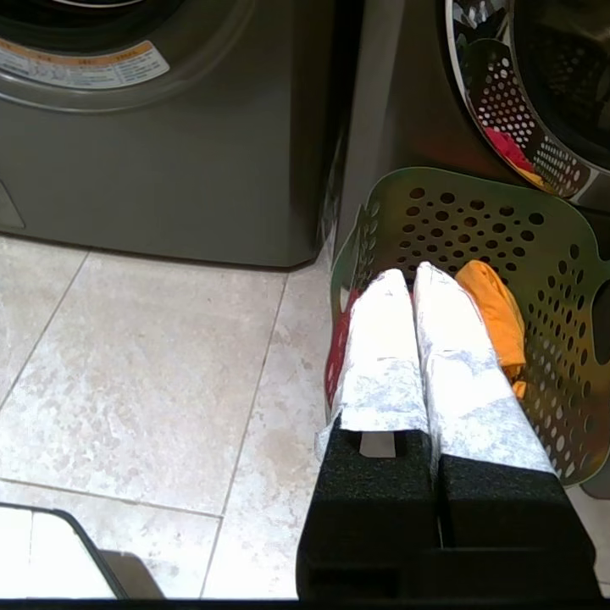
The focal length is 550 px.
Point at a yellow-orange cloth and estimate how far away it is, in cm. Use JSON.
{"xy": [493, 299], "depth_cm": 73.9}
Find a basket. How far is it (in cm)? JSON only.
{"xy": [440, 217], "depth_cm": 72.6}
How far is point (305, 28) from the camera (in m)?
0.598
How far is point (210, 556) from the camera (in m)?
0.694
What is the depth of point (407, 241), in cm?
75.9
